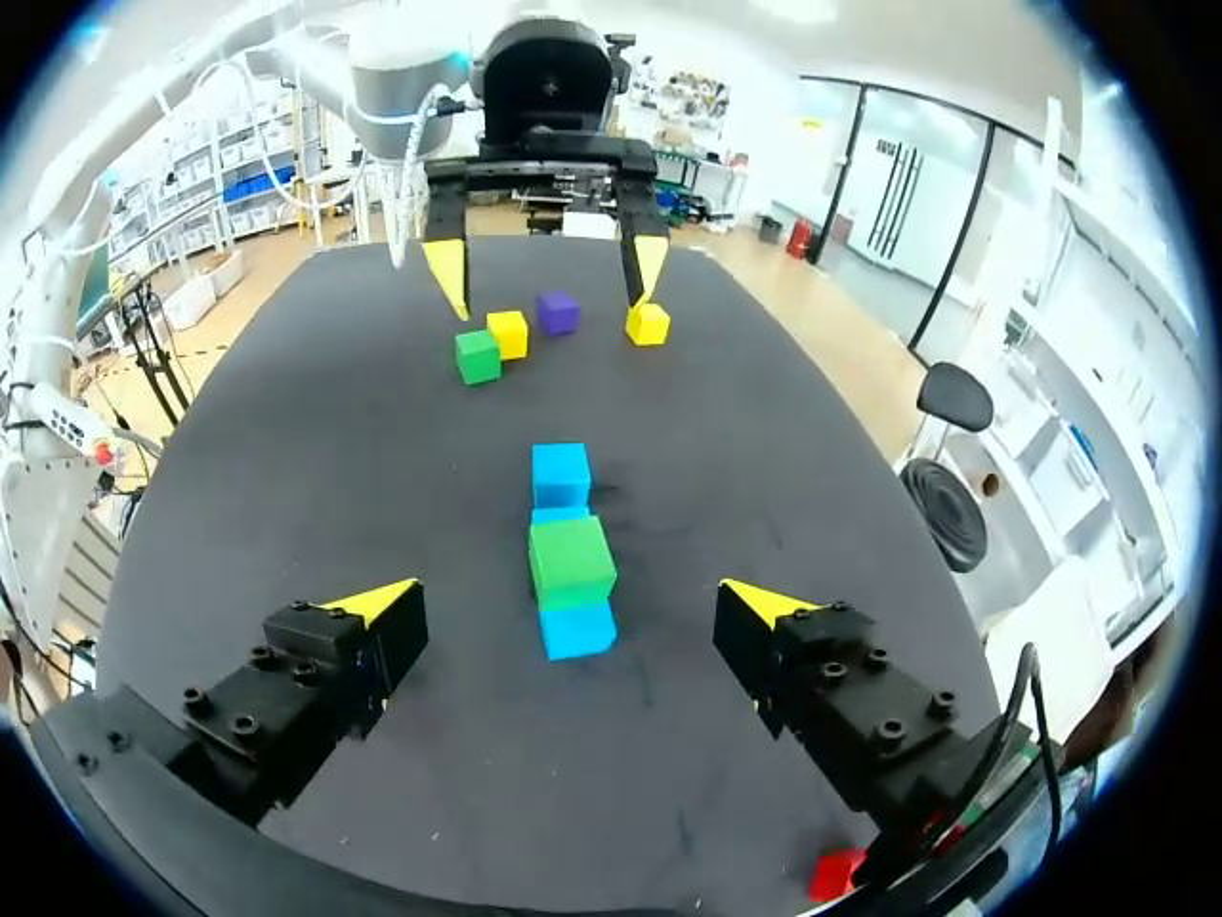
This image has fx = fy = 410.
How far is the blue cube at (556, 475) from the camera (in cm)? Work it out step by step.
Real size ~ 3.2 cm
Endpoints: (533, 475), (590, 475)
Size in the image = 590 - 533 = 57 px
Distance = focal length * real size / size in the image = 410 * 3.2 / 57 = 23.0 cm
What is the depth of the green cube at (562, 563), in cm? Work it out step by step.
Real size ~ 3.3 cm
Endpoints: (531, 569), (612, 556)
Size in the image = sqrt((612 - 531)**2 + (569 - 556)**2) = 82 px
Distance = focal length * real size / size in the image = 410 * 3.3 / 82 = 16.5 cm
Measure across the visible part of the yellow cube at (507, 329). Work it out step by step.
Real size ~ 4.2 cm
Endpoints: (507, 312), (507, 360)
Size in the image = 360 - 312 = 48 px
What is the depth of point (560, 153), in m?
0.19
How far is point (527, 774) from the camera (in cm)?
13.5
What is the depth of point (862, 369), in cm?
209.2
